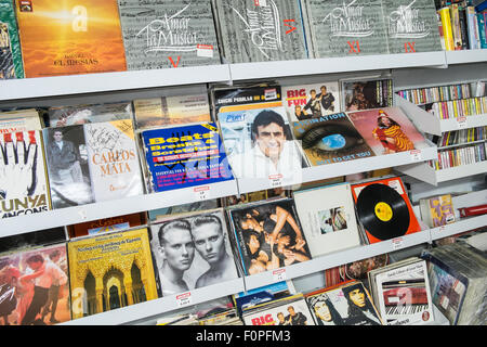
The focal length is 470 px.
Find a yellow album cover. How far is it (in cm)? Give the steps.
Position in the image: (110, 272)
Endpoints: (71, 295), (149, 248)
Size in the image = sqrt((149 - 71)^2 + (295 - 248)^2) = 91 px
Actual size: about 32.0 cm
Distance = focal length * actual size / size in the image = 470 * 32.0 / 91 = 165.3 cm
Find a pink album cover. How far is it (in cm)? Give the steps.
Position in the image: (387, 130)
Endpoints: (349, 115), (426, 145)
Size in the image = sqrt((426 - 349)^2 + (145 - 115)^2) = 83 px
Actual size: about 34.8 cm
Distance = focal length * actual size / size in the image = 470 * 34.8 / 83 = 197.1 cm
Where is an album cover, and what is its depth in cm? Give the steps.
Position in the image: (92, 163)
Endpoints: (48, 167), (137, 158)
Size in the image = sqrt((137 - 48)^2 + (167 - 158)^2) = 89 px
Actual size: about 31.0 cm
Distance = focal length * actual size / size in the image = 470 * 31.0 / 89 = 163.7 cm
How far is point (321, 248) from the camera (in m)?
1.902
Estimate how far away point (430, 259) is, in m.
2.005
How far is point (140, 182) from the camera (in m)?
1.658
